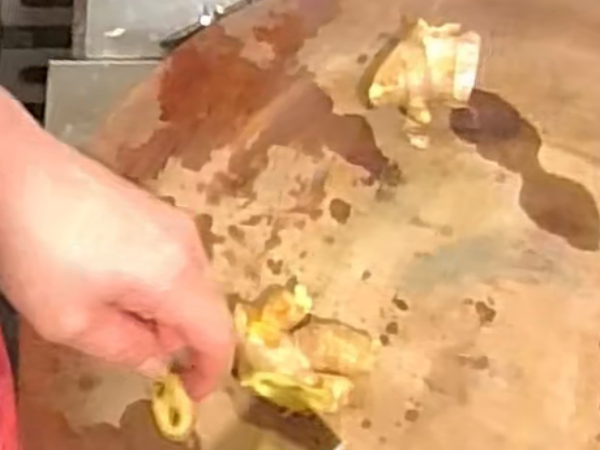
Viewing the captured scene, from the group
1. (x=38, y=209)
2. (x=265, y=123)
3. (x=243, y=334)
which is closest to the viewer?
(x=38, y=209)

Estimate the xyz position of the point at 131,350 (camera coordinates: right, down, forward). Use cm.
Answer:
(-6.9, 5.1, 37.3)

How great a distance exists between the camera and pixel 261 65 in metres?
0.467

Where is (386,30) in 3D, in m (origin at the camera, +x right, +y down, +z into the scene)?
(0.044, -0.099, 0.472)

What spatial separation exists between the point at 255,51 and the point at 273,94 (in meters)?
0.025

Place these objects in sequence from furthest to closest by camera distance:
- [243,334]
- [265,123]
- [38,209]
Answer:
[265,123] > [243,334] > [38,209]

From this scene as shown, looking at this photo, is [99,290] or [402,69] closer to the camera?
[99,290]

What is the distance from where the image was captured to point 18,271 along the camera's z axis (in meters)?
0.335

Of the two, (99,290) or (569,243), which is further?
(569,243)

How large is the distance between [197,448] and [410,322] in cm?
11.6

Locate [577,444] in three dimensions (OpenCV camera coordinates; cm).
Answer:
(12.7, 10.0, 43.2)

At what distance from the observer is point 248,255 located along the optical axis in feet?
1.471

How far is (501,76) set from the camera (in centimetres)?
46.5

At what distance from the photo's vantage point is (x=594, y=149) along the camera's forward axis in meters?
0.460

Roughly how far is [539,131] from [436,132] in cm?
5.0

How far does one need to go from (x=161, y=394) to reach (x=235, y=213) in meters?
0.094

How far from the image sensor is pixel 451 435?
433mm

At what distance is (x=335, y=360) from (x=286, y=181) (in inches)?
3.67

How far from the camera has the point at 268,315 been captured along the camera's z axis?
0.427 meters

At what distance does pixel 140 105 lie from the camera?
464 mm

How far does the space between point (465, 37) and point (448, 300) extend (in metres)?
0.127

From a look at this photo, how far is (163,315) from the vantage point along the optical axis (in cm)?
35.4
